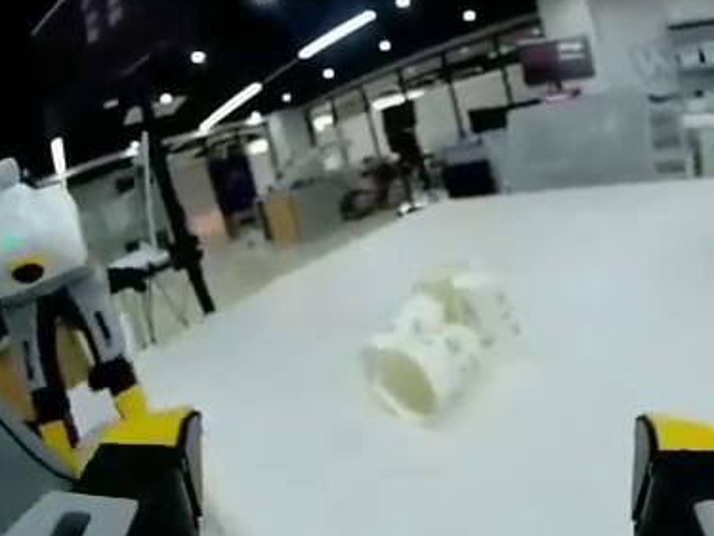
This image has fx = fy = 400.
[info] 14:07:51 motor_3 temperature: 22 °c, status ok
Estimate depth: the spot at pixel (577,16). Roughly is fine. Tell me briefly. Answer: Its depth is about 3.8 m.
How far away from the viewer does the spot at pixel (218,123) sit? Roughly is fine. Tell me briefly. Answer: Maybe 5.7 m.
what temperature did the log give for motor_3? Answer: the log says motor_3 was at 22 °c.
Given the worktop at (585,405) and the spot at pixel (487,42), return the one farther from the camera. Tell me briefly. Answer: The spot at pixel (487,42), I'd say.
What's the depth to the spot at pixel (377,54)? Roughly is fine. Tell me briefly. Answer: The spot at pixel (377,54) sits about 5.5 m away.
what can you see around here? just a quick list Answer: white table, pale cup-like objects, white robot, ceiling lights, office furniture
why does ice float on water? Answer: ice floats because it's less dense than liquid water.
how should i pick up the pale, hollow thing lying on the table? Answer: gently, without squeezing hard
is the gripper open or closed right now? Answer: it's open, with the two jaws well apart.
